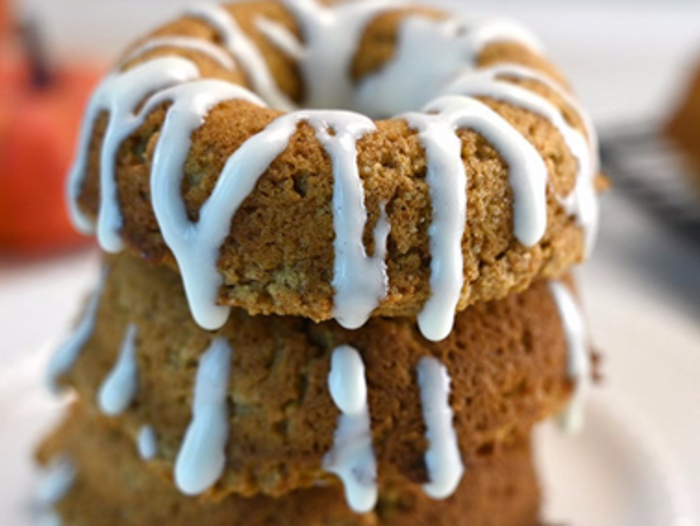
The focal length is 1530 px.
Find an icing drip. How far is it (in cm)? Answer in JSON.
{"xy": [215, 206], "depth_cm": 21.5}
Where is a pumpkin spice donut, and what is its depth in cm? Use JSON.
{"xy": [319, 388], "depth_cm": 23.0}
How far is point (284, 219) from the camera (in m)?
0.215
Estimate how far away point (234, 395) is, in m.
0.231
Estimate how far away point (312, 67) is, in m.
0.256
